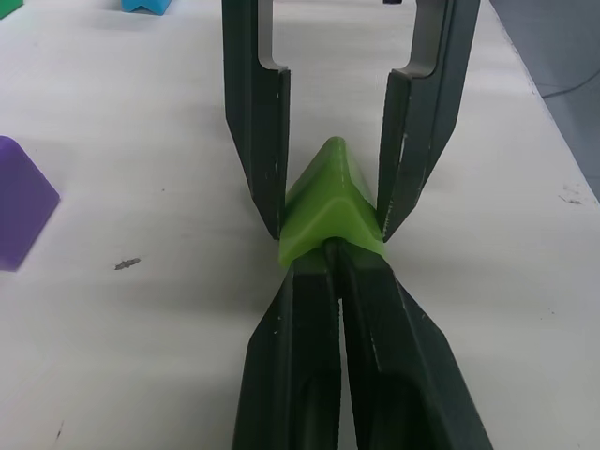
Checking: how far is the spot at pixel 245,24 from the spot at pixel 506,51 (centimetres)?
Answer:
17.3
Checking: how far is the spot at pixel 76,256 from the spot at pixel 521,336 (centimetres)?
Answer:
13.5
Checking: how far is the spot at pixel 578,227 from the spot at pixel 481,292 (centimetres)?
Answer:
5.2
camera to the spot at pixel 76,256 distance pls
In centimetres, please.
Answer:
11.4
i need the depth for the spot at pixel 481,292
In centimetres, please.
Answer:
11.2
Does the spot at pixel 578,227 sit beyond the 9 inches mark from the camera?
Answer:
nope
